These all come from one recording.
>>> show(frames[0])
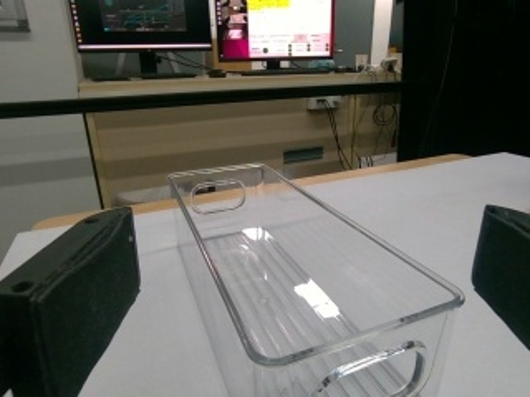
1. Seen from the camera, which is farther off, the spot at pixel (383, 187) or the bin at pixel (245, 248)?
The spot at pixel (383, 187)
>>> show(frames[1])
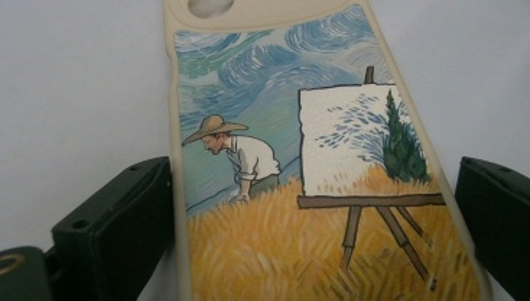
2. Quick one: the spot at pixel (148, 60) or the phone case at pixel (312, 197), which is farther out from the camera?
The spot at pixel (148, 60)
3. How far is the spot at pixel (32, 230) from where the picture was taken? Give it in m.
0.102 m
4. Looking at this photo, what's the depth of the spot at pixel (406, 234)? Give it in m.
0.074 m
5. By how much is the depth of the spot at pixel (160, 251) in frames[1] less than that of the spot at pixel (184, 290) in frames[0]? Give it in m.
0.210 m
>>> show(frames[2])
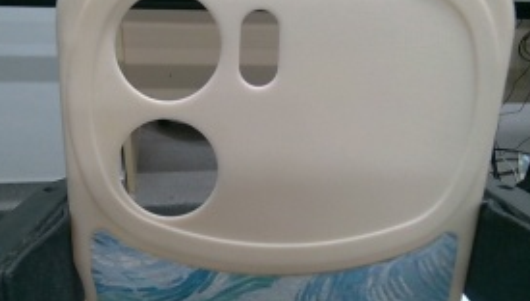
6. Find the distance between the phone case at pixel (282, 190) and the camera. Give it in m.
0.074 m
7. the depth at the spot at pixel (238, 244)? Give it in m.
0.074 m
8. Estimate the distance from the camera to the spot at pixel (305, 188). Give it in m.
0.074 m
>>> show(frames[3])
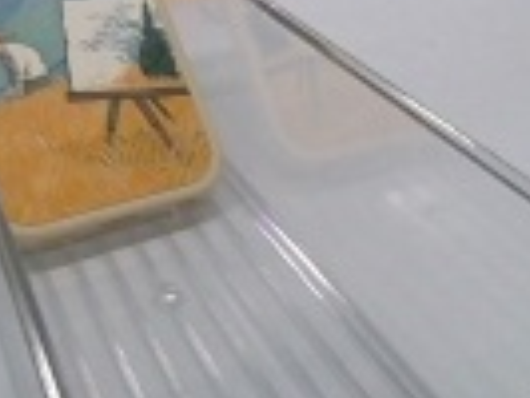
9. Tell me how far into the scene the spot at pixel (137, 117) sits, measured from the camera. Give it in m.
0.284 m
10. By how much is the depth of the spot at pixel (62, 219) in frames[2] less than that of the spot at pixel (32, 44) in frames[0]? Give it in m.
1.083 m
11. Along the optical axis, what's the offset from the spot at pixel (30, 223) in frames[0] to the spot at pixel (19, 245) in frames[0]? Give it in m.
-0.944 m
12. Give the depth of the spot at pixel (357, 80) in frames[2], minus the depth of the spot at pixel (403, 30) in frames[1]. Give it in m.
-0.061 m
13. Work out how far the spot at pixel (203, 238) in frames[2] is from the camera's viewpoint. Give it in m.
0.073 m
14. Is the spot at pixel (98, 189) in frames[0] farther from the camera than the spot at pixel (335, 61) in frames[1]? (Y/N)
Y
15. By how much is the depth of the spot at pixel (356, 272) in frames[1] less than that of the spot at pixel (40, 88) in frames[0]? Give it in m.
1.129 m
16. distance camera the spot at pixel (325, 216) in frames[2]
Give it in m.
0.076 m
